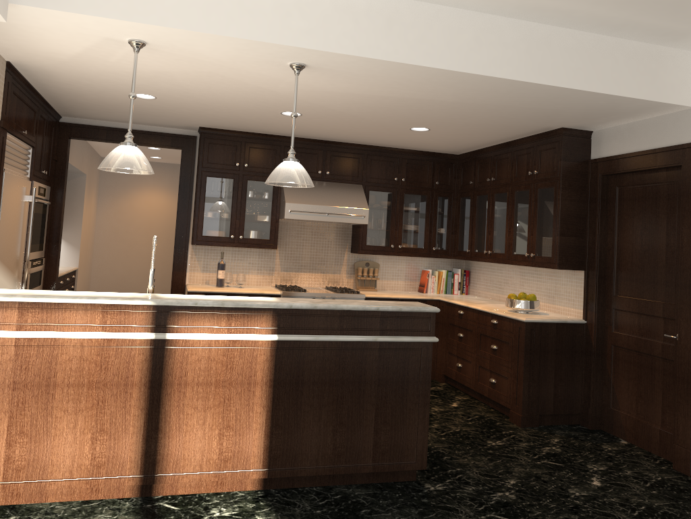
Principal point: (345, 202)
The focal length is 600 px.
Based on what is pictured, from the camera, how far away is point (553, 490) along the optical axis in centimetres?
373

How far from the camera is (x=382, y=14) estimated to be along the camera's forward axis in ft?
12.0

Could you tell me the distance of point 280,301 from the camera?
3.54 m

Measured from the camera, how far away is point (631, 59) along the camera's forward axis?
418 cm

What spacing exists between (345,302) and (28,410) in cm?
182

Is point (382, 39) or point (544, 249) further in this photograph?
point (544, 249)

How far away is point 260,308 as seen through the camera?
3.44 metres

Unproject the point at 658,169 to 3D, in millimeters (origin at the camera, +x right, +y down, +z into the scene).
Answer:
(2470, -261, 4705)

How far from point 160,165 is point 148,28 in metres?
6.86

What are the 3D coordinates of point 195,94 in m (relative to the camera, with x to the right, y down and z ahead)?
(-1.22, -0.89, 4.85)

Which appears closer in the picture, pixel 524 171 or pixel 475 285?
pixel 524 171

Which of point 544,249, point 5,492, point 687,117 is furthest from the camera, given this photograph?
point 544,249

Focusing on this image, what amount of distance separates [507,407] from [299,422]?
251cm

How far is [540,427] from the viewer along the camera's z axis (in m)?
5.06

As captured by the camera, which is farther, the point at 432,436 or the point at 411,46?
the point at 432,436

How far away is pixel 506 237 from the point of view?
238 inches

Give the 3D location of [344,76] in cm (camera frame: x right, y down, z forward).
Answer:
(-1, -86, 407)

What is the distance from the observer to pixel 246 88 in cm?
455

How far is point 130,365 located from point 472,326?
12.0 ft

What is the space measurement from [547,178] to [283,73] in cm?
274

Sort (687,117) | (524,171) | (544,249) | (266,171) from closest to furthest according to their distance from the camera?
(687,117)
(544,249)
(524,171)
(266,171)

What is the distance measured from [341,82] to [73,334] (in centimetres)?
236

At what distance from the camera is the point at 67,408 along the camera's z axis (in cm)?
314
